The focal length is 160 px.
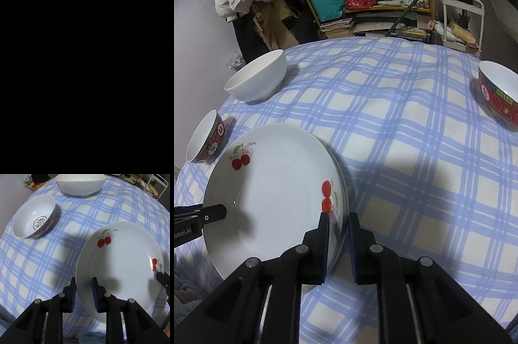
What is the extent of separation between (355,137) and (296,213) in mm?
99

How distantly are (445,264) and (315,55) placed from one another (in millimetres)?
420

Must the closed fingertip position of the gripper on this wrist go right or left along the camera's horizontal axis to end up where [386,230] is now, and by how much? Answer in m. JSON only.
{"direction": "right", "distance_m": 0.040}

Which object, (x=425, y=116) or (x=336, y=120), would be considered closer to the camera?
(x=425, y=116)

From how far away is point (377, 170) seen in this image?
0.496 feet

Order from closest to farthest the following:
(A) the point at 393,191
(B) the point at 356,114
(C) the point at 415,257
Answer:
(C) the point at 415,257
(A) the point at 393,191
(B) the point at 356,114

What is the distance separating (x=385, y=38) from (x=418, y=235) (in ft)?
1.267

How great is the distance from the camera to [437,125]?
15.2 cm

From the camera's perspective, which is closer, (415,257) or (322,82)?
(415,257)

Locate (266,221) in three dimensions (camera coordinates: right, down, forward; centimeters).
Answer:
(-8.5, 5.3, 15.4)

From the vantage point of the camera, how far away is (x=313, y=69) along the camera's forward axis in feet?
0.862

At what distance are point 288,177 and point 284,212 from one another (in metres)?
0.036

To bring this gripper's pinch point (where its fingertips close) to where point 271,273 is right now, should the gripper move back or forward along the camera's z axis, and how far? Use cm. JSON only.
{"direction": "back", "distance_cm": 6.7}

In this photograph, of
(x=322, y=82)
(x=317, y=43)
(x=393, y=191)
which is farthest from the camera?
(x=317, y=43)

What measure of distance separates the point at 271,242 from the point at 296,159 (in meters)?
0.092

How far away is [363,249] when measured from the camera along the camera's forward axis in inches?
3.07

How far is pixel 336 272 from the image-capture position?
12.4 cm

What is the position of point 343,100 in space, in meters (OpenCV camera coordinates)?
(-0.003, -0.095, 0.200)

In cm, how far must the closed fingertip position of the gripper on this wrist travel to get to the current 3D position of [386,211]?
4.1

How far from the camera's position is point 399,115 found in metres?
0.169

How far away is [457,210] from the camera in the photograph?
119mm

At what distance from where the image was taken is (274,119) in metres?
0.222

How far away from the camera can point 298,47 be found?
1.260 ft

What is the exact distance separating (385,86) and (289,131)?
0.140m

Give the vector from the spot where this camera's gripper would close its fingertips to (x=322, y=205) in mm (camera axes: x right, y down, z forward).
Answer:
(-15, -10, 11)

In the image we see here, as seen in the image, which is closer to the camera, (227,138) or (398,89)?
(398,89)

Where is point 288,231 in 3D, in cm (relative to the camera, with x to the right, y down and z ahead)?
(-5.5, 5.8, 14.5)
